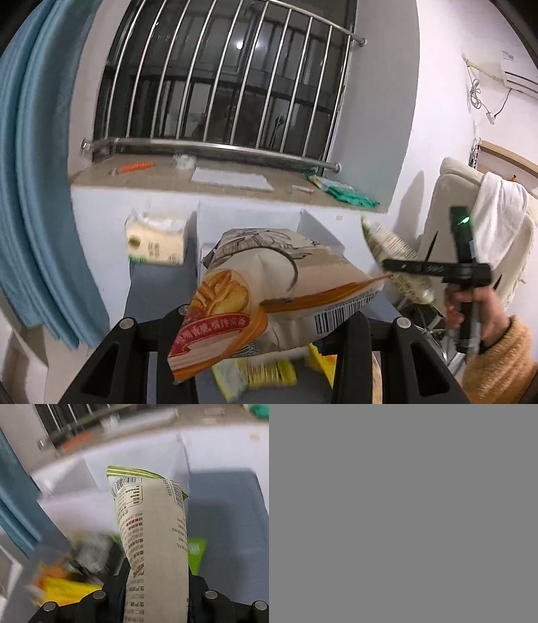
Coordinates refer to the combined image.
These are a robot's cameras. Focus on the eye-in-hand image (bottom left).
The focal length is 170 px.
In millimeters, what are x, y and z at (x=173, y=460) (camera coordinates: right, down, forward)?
(92, -127, 381)

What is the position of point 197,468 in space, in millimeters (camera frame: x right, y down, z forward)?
(171, -124, 427)

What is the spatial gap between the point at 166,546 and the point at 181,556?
0.010 metres

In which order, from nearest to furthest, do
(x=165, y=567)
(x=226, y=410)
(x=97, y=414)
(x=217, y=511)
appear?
(x=165, y=567) < (x=217, y=511) < (x=226, y=410) < (x=97, y=414)

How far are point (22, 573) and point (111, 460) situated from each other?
395 millimetres

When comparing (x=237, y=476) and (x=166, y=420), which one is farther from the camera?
(x=166, y=420)

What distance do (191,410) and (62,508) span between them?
57.2 cm

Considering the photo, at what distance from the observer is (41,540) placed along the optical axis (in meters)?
0.434

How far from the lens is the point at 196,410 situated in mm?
509

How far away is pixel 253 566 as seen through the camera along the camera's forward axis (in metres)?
0.188

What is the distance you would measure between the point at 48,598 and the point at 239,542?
29.8cm

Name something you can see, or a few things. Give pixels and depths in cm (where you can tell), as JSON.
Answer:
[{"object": "green flat packet", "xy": [196, 553], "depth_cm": 23.8}, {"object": "green top seal", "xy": [134, 472]}, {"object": "white box", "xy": [143, 455], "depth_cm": 39.9}]

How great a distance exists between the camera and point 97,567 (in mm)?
232

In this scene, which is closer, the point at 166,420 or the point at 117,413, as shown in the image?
the point at 166,420

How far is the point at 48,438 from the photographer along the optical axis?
0.805m

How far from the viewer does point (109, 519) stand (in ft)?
0.936

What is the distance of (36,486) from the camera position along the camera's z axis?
2.313 ft

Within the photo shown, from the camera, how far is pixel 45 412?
79.3 cm
